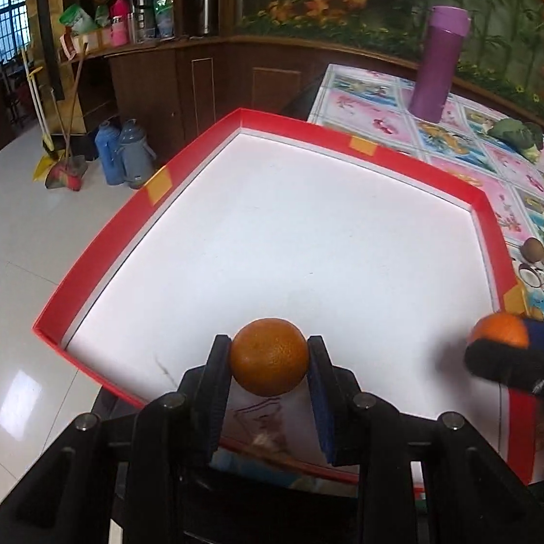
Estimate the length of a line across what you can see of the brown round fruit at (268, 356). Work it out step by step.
Physical size: about 3.1 cm
Edges: (264, 318), (273, 395)
Apparent size = sqrt((273 - 264)^2 + (395 - 318)^2) = 78 px
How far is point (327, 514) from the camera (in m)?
0.098
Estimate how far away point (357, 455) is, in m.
0.068
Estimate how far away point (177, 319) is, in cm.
14.9
